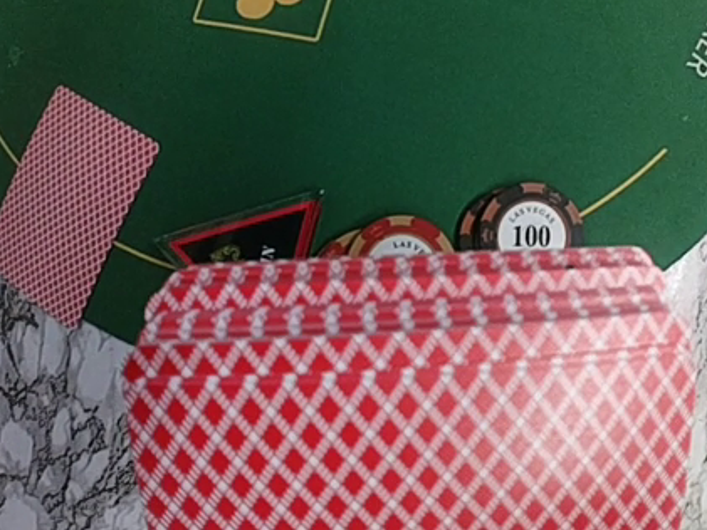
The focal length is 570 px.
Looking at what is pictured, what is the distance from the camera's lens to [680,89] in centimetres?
19.6

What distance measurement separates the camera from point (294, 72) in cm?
21.2

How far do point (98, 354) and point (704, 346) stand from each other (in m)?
0.257

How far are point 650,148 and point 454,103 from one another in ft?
0.265

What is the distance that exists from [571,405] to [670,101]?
0.635ft

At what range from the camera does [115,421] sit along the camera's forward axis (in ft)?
0.750

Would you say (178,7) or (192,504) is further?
(178,7)

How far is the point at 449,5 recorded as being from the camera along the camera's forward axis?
205 millimetres

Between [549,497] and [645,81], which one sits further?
[645,81]

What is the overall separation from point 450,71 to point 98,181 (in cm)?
15.1

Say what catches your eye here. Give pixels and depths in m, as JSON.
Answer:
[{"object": "dark triangular button", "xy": [249, 233], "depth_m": 0.213}]

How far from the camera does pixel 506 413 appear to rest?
0.182 feet

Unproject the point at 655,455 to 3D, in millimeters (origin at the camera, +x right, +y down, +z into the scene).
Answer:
(34, 22, 56)

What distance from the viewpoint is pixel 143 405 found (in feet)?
0.181

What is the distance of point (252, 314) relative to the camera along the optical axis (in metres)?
0.060

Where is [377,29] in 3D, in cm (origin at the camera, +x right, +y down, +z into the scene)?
(0.7, -9.2, 20.8)

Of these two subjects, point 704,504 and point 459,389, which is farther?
point 704,504

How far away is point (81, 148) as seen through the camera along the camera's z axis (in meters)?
0.222
